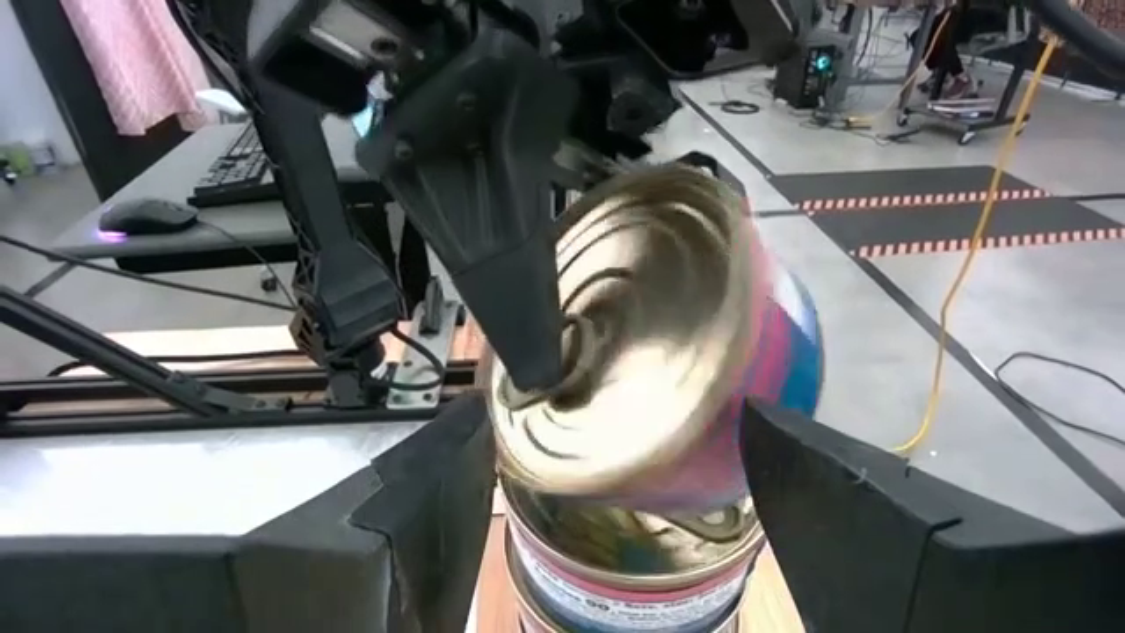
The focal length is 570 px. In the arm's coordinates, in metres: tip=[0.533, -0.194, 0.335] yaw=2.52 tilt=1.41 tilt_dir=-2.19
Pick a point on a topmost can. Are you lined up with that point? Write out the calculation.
Topmost can: at (660, 359)
Going straight down, the gripper lands at: (621, 464)
Gap right in the image ~ 0.010 m
Gap up in the image ~ 0.021 m
Image right, in the arm's axes = (cos(yaw), sin(yaw)) = (cos(2.52), sin(2.52)) = (-0.813, 0.582)
Image up, in the arm's axes = (-sin(yaw), cos(yaw)) = (-0.582, -0.813)
Move = gap right * image right + gap up * image up = 0.010 * (-0.813, 0.582) + 0.021 * (-0.582, -0.813) = (-0.020, -0.011) m
New position = tip + move = (0.533, -0.194) + (-0.020, -0.011) = (0.513, -0.205) m
Distance to move = sqrt((-0.020)**2 + (-0.011)**2) = 0.023 m
Lined up (within 0.02 m)? 0.023 >= 0.02, so no
